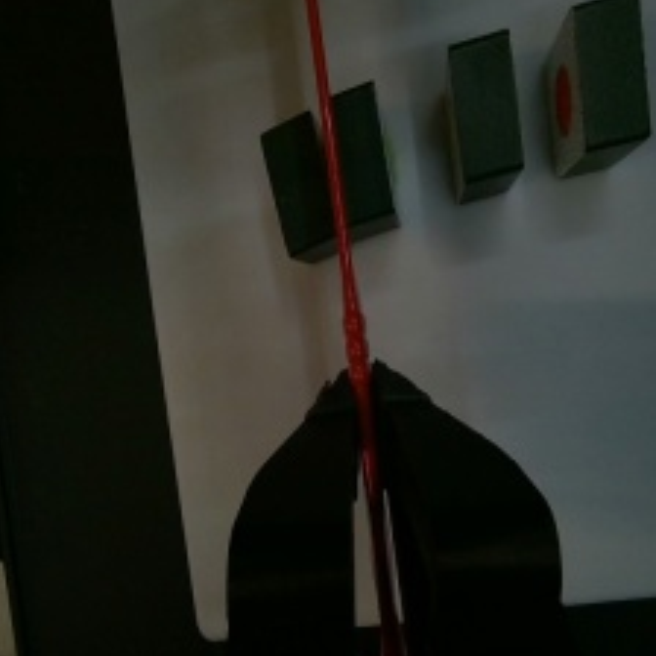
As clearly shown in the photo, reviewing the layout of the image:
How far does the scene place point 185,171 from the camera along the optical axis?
0.223 metres

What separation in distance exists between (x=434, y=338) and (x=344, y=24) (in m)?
0.112

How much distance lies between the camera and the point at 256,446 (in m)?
0.220

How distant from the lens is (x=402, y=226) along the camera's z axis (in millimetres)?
202

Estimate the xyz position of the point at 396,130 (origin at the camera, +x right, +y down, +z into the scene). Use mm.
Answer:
(30, -65, 202)

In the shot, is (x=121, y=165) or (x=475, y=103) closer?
(x=475, y=103)

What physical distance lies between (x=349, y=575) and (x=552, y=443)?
6.05 inches

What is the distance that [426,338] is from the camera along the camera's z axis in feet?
0.660

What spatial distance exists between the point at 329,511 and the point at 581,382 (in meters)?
0.156

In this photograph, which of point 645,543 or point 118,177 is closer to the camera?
point 645,543

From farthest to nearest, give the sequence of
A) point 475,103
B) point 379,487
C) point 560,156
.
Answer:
point 560,156 > point 475,103 > point 379,487

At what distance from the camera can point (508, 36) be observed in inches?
6.11

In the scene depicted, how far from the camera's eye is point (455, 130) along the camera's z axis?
0.167 m

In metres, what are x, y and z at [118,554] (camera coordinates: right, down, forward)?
(-0.109, 0.089, 0.239)

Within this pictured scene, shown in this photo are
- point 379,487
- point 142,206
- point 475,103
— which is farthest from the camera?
point 142,206

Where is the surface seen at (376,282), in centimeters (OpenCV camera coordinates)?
(2.2, -1.5, 20.5)

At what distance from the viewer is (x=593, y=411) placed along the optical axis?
0.187m

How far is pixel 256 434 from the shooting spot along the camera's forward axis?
220 mm

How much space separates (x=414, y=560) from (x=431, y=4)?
0.174 m

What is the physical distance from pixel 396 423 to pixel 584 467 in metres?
0.133

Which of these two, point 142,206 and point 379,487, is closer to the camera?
point 379,487

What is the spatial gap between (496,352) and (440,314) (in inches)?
1.06

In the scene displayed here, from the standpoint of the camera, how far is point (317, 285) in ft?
0.693
